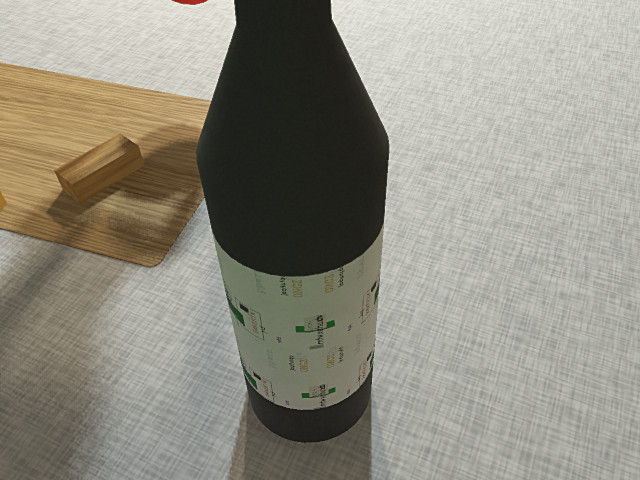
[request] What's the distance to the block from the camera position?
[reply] 48.7 centimetres
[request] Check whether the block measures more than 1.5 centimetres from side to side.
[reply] yes
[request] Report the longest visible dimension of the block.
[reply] 6.8 centimetres
